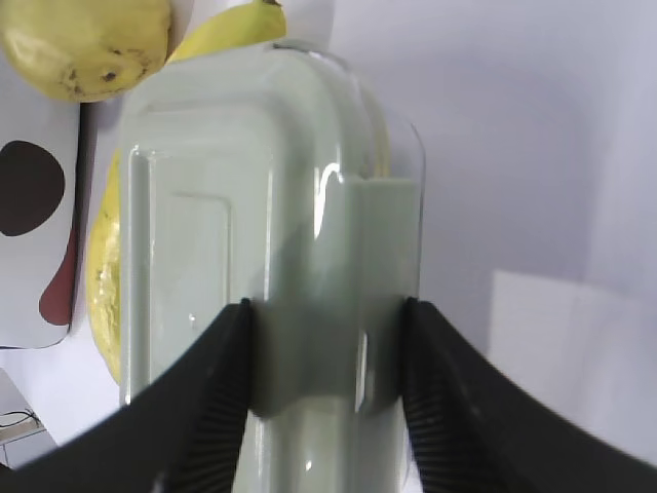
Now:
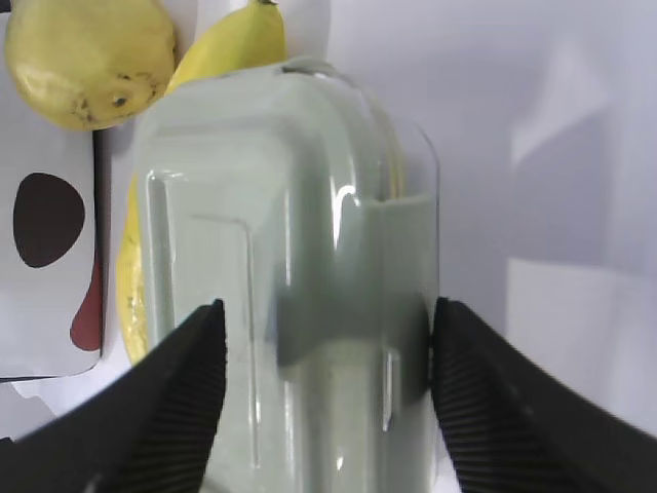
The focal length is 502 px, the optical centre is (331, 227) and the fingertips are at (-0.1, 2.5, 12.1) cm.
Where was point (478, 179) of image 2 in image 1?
[465, 181]
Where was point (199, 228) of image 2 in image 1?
[181, 205]
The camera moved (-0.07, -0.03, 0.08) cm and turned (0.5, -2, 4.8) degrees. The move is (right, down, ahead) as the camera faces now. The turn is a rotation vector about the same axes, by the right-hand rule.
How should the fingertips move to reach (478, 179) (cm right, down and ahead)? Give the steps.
Match in image 1: (465, 181)
Lens distortion: small
Without the rotation = (465, 181) rotated by (-0.5, 2, -4.8) degrees = (480, 173)
Parallax in y = 173 - 179 = -6 px, too small to triangulate
Depth by eye ≈ 14.5 cm
Right of the camera = (x - centre x) · depth / focal length = (478 - 331) · 14.5 / 502 = 4.2 cm
Down from the camera = (y - centre y) · depth / focal length = (179 - 227) · 14.5 / 502 = -1.4 cm
Offset = (right, down, depth) - fingertips = (4.2, -1.4, 14.5) - (-0.1, 2.5, 12.1) = (4.3, -3.9, 2.4) cm
Would the fingertips close on that exact spot? no
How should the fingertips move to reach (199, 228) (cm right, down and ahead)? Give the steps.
Match in image 1: (181, 205)
Lens distortion: small
Without the rotation = (181, 205) rotated by (-0.5, 2, -4.8) degrees = (199, 221)
Parallax in y = 221 - 228 = -7 px, too small to triangulate
Depth by eye ≈ 13.0 cm
Right of the camera = (x - centre x) · depth / focal length = (199 - 331) · 13.0 / 502 = -3.4 cm
Down from the camera = (y - centre y) · depth / focal length = (228 - 227) · 13.0 / 502 = 0.0 cm
Offset = (right, down, depth) - fingertips = (-3.4, 0.0, 13.0) - (-0.1, 2.5, 12.1) = (-3.3, -2.5, 0.9) cm
Would the fingertips close on that exact spot? no
